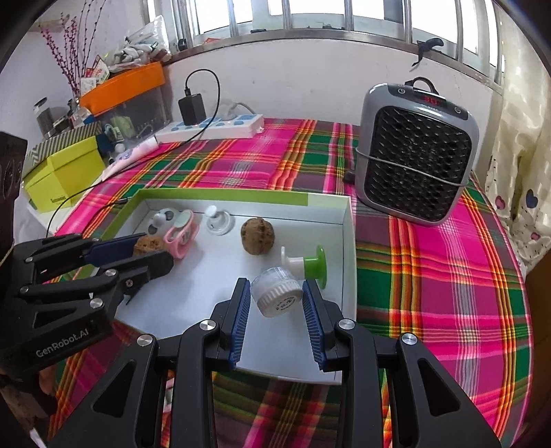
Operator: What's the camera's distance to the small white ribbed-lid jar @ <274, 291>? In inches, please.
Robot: 4.1 inches.
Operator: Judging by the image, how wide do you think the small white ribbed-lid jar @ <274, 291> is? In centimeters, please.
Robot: 2.4 centimeters.
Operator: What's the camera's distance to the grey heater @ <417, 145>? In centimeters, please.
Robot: 13.7 centimeters.
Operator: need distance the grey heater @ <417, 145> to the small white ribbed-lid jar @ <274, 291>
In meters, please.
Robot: 0.161 meters.
